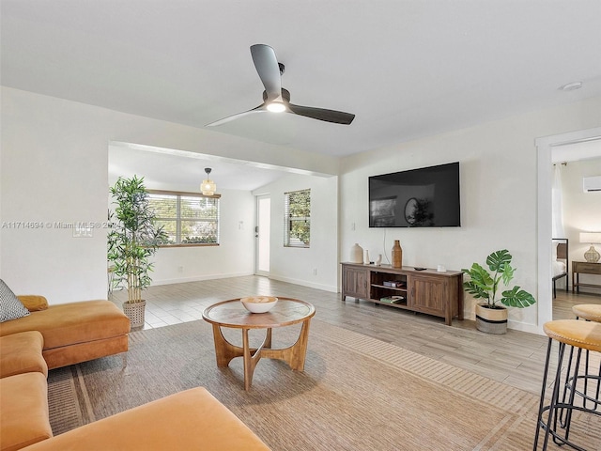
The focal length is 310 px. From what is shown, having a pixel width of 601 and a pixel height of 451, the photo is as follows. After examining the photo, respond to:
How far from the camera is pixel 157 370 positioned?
263 centimetres

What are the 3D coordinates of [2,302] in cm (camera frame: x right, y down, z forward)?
(-232, 60, 240)

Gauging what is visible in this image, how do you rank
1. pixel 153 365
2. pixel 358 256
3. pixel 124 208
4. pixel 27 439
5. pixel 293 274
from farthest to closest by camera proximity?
pixel 293 274, pixel 358 256, pixel 124 208, pixel 153 365, pixel 27 439

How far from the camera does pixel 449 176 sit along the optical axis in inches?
165

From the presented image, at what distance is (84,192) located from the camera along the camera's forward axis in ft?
11.0

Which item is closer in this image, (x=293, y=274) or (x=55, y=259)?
(x=55, y=259)

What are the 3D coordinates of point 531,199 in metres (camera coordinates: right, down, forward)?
(2.69, -0.30, 3.58)

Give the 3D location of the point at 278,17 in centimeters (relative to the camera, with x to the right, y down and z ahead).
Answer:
(-14, -133, 197)

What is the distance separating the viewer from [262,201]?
8.23m

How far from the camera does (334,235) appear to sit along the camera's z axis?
233 inches

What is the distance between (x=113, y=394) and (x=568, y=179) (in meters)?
8.07

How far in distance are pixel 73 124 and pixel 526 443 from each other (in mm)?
4630

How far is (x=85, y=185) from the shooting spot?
3373 mm

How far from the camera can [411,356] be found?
9.53ft

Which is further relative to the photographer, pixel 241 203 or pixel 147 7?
pixel 241 203

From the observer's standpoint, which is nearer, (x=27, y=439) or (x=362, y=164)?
(x=27, y=439)

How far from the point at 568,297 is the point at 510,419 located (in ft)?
15.9

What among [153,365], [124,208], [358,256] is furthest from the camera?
[358,256]

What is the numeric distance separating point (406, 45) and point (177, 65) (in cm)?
184

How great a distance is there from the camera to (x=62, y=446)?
1.05m

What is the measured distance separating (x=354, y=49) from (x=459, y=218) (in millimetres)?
2759

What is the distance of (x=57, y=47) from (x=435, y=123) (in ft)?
12.9

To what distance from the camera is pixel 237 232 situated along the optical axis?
791 centimetres
